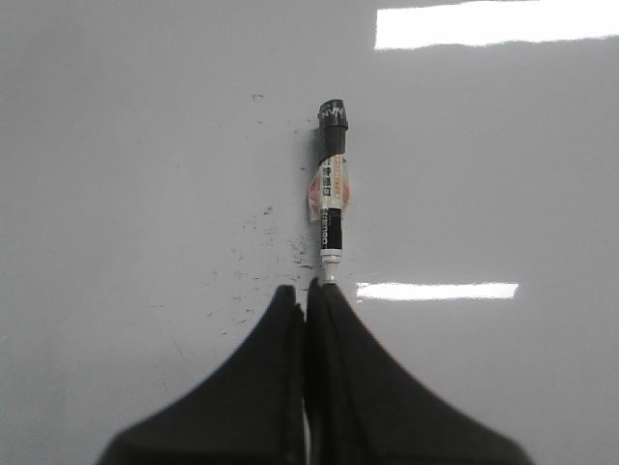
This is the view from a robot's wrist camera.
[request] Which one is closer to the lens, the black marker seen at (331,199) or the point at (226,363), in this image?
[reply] point at (226,363)
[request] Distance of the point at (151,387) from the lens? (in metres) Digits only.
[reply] 0.327
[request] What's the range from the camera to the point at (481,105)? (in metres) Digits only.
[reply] 0.362
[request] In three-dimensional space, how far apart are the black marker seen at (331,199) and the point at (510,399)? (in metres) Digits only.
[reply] 0.178
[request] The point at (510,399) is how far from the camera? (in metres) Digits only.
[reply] 0.319
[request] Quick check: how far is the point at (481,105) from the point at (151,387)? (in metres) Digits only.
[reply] 0.312
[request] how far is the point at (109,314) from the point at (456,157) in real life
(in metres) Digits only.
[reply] 0.275
